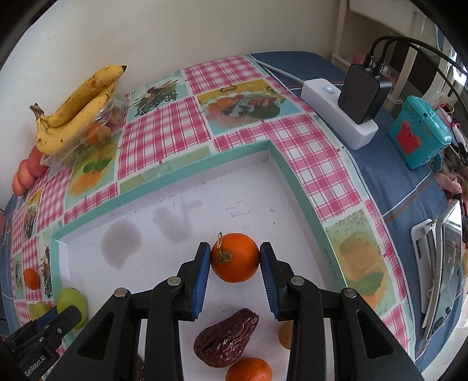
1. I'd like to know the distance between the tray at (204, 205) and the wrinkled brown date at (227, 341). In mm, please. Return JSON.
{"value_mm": 115}
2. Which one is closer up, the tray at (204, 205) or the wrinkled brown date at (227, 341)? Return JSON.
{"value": "wrinkled brown date"}
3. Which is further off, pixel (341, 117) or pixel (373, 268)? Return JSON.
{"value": "pixel (341, 117)"}
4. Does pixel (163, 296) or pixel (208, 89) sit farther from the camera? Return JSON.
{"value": "pixel (208, 89)"}
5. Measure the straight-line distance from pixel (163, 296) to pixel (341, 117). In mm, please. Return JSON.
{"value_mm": 236}
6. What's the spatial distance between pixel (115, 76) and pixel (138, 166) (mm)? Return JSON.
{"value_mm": 163}
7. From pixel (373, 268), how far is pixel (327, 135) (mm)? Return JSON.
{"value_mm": 152}
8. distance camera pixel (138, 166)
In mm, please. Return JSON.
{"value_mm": 186}
